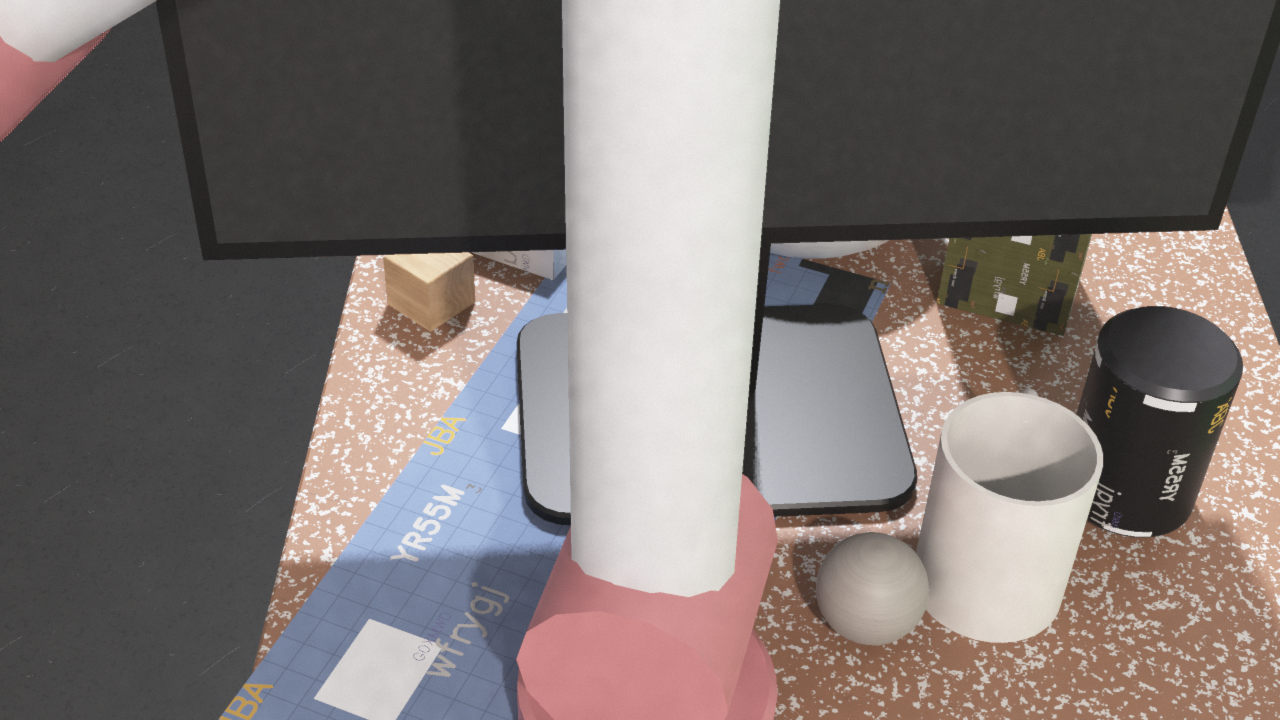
- far object the can seen at 1156,415 vs the spot at 44,185: spot at 44,185
- distance between the ball seen at 872,588 and the monitor seen at 844,163 (cm): 21.7
- distance camera to the ball seen at 872,588 (cm): 82.3
- d(the spot at 266,474, the block seen at 430,286) (cm): 122.2
- the block seen at 430,286 distance from lens (cm): 100.7
